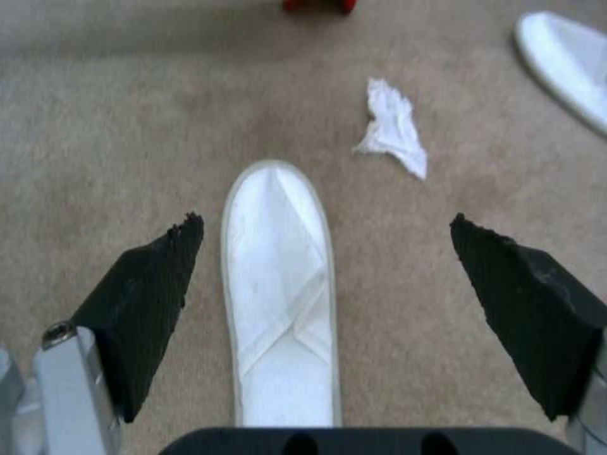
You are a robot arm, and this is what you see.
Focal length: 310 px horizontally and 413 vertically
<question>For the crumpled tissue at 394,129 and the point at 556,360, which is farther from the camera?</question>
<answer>The crumpled tissue at 394,129.</answer>
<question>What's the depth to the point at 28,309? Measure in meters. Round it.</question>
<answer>0.28 meters.</answer>
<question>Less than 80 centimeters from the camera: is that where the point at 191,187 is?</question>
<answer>Yep.</answer>
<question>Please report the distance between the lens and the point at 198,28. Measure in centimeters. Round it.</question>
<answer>46 centimeters.</answer>
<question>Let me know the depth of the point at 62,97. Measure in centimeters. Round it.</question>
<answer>38 centimeters.</answer>
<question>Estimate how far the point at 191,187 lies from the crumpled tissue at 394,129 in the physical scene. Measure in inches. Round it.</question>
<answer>10 inches.</answer>
